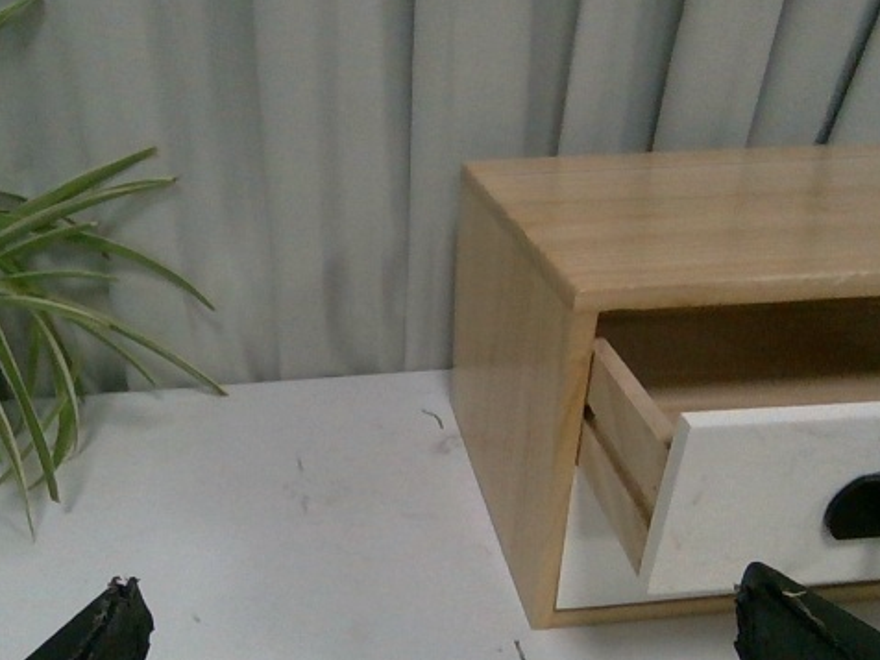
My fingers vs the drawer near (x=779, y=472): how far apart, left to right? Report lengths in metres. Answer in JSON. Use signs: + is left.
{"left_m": -0.141}
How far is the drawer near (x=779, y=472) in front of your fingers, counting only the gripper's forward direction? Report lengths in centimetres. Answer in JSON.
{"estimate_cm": 13.6}
